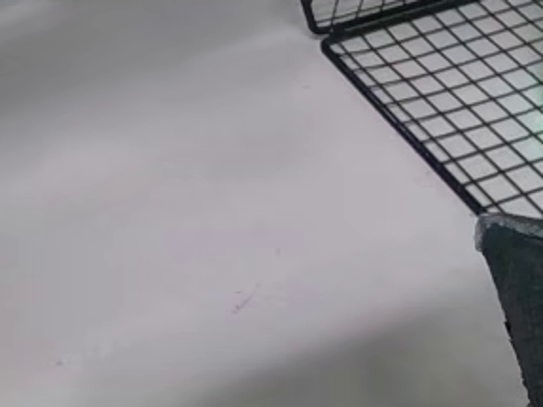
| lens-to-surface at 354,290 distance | 242 millimeters. |
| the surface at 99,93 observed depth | 305 millimeters. |
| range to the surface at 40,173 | 270 millimeters. |
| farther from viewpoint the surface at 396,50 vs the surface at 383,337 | The surface at 396,50. |
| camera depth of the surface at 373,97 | 307 millimeters. |
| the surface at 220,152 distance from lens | 283 millimeters. |
